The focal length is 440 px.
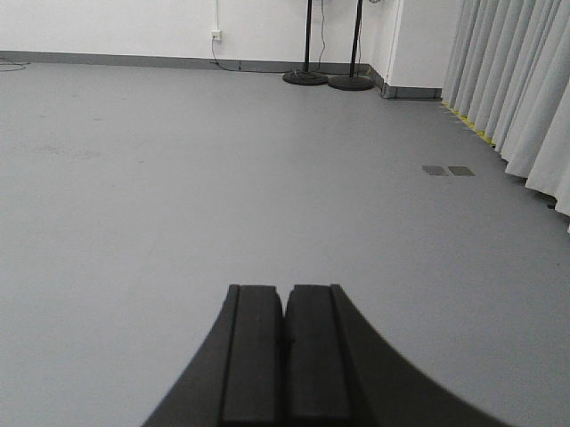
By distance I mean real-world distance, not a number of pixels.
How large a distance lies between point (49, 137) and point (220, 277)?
160.0 centimetres

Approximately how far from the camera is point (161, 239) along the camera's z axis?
166.6 centimetres

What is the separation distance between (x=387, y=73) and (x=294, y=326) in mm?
3391

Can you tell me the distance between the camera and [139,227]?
173.2 centimetres

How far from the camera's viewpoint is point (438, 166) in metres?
2.298

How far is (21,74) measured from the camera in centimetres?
359.2

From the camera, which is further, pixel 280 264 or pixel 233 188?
pixel 233 188

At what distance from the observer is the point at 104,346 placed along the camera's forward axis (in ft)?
4.007

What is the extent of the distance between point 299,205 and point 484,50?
1.629 meters

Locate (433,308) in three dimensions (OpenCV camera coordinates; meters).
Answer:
(0.468, 0.349, 1.389)

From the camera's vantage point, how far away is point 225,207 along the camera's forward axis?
187.6cm

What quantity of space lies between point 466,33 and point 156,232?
2320mm

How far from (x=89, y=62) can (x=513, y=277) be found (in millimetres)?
3744

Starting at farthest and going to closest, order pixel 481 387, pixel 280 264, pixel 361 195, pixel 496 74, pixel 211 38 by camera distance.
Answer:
1. pixel 211 38
2. pixel 496 74
3. pixel 361 195
4. pixel 280 264
5. pixel 481 387

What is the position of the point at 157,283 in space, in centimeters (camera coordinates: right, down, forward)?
(-41.5, 28.3, 144.9)

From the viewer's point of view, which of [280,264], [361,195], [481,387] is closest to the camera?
[481,387]

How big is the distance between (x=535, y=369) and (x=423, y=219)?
756 millimetres

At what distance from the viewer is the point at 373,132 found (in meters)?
2.685

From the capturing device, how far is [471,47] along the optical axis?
2.767 meters

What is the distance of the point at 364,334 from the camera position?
0.361 ft

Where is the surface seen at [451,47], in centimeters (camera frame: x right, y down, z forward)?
(117.3, -104.8, 310.1)

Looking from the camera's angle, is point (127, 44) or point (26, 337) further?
point (127, 44)

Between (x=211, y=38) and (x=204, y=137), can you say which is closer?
(x=204, y=137)
